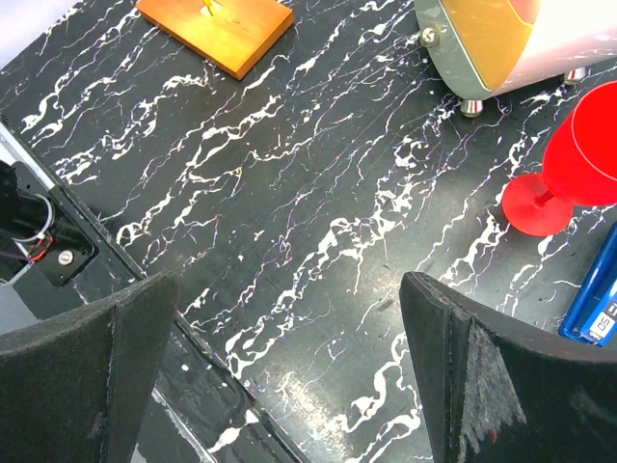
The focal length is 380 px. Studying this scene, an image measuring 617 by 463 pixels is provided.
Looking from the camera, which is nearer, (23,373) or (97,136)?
(23,373)

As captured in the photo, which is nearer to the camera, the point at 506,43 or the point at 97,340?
the point at 97,340

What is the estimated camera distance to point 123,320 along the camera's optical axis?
0.101 metres

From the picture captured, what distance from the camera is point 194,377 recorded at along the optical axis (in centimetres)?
42.4

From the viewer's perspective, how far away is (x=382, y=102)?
48.1cm

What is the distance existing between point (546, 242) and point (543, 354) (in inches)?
16.05

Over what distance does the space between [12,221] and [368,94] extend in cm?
45.4

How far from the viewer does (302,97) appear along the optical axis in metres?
0.499

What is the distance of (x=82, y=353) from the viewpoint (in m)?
0.082

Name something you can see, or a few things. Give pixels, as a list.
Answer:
- red glass [578,155]

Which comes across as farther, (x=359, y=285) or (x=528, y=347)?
(x=359, y=285)

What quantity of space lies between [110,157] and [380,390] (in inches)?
17.87

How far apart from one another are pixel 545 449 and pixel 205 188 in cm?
46.1

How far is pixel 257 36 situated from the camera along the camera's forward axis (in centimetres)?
51.1

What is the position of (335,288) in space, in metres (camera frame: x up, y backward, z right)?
(-0.060, -0.428, 0.030)

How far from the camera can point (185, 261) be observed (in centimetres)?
46.0

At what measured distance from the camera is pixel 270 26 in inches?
20.16

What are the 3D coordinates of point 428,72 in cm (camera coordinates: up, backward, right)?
(20.8, -48.4, 15.3)
